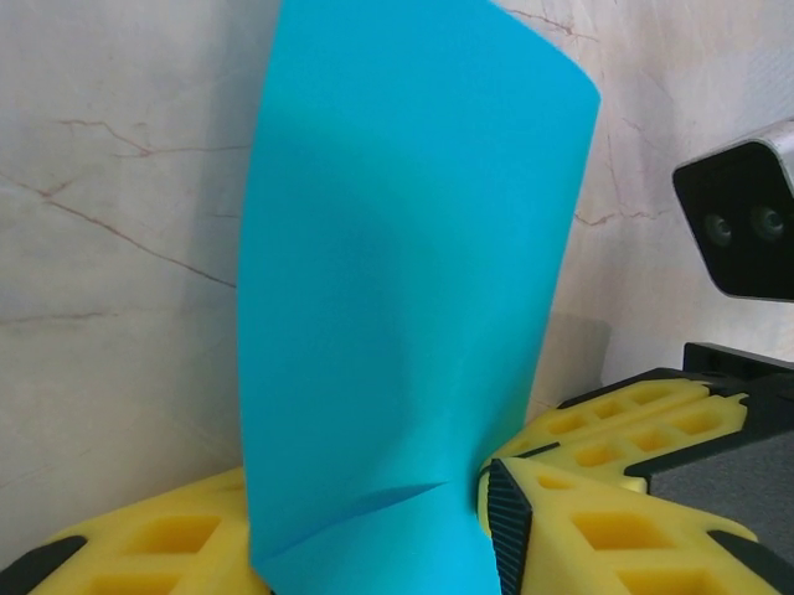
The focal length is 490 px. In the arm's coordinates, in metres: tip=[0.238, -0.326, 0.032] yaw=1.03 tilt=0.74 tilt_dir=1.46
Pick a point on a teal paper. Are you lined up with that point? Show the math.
Teal paper: at (423, 136)
Spot straight below the gripper: (385, 477)
Error right in the image ~ 0.011 m
Error up in the image ~ 0.065 m
Image right, in the arm's axes = (cos(yaw), sin(yaw)) = (cos(1.03), sin(1.03)) = (0.515, 0.857)
Image up, in the arm's axes = (-sin(yaw), cos(yaw)) = (-0.857, 0.515)
Move = error right * image right + error up * image up = 0.011 * (0.515, 0.857) + 0.065 * (-0.857, 0.515) = (-0.050, 0.043) m
New position = tip + move = (0.238, -0.326) + (-0.050, 0.043) = (0.188, -0.283) m
Length of the move = sqrt((-0.050)**2 + 0.043**2) = 0.066 m
Lined up (within 0.02 m)? 0.066 >= 0.02, so no
